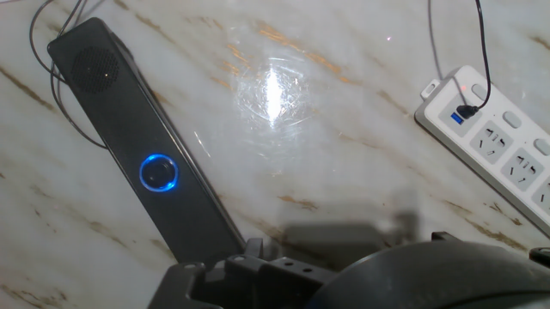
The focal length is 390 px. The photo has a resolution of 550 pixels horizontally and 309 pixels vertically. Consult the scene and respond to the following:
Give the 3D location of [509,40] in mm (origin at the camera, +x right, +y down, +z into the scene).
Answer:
(248, -126, 423)

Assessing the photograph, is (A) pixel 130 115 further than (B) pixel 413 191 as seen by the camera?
No

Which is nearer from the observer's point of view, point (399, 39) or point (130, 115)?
point (130, 115)

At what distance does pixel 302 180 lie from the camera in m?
0.428

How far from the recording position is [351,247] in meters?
0.427

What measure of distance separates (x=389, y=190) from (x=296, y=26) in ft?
0.682

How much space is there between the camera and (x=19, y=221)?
430 mm

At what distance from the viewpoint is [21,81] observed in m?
0.427

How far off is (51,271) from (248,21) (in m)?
0.352

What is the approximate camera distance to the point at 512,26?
42.2 centimetres

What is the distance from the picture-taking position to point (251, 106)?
428mm

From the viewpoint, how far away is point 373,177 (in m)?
0.426

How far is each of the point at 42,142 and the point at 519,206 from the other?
1.690ft

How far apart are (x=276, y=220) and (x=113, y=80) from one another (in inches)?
8.55

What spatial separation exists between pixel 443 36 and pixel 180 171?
0.313 m

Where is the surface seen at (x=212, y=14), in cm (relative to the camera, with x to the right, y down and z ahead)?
(-7.4, -15.6, 42.6)

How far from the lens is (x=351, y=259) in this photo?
0.427 metres

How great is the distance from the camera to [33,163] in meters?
0.428

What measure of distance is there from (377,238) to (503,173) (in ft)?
0.466

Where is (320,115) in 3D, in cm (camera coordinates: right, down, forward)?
(4.4, -4.5, 42.7)

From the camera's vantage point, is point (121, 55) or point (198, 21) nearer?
point (121, 55)
